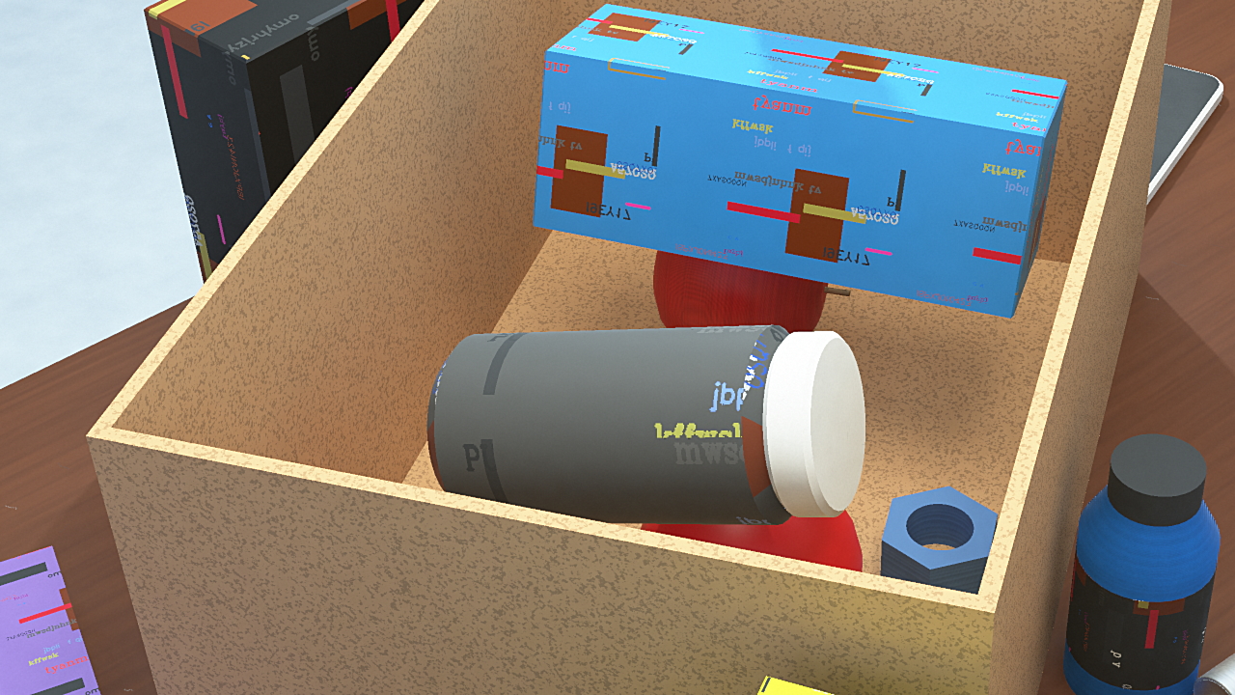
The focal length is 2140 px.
[request] camera to the bottle near x=1142, y=574 longer than camera to the spot at x=126, y=265?
[reply] No
[request] How far back from the lens is the spot at x=681, y=198 in millimetres? Digits only.
[reply] 775
[request] distance the jar near x=652, y=424 and the box near x=798, y=155
[millimetres] Digits only.
[reply] 150
[request] Compute the depth difference, the nut near x=938, y=526 minus the jar near x=652, y=424. [millimetres] Digits only.
[reply] 140
